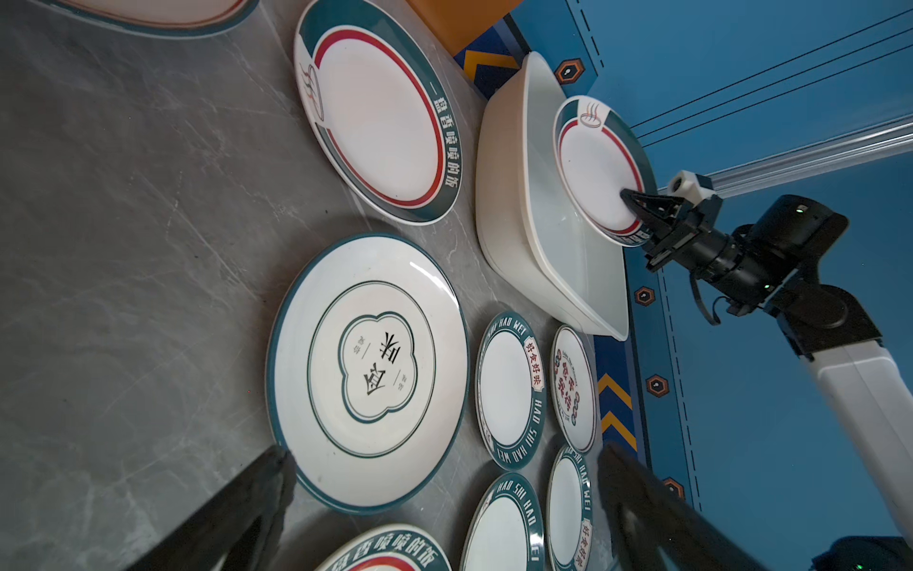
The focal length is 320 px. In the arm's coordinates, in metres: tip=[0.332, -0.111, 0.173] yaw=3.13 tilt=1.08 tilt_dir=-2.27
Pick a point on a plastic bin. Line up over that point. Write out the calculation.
Plastic bin: pixel (504, 207)
Where the gripper would land: (237, 423)
Error right in the image ≈ 0.225 m
Error up in the image ≈ 0.204 m
Image right, in the arm's axes = (cos(yaw), sin(yaw)) = (cos(3.13), sin(3.13)) = (-1.000, 0.012)
Image up, in the arm's axes = (-sin(yaw), cos(yaw)) = (-0.012, -1.000)
Move = error right · image right + error up · image up = 0.225 · (-1.000, 0.012) + 0.204 · (-0.012, -1.000) = (-0.227, -0.201) m
New position = tip + move = (0.332, -0.111) + (-0.227, -0.201) = (0.105, -0.312) m
Length of the move = √((-0.227)² + (-0.201)²) = 0.303 m
Lined up before the move (within 0.02 m)? 0.303 ≥ 0.02, so no
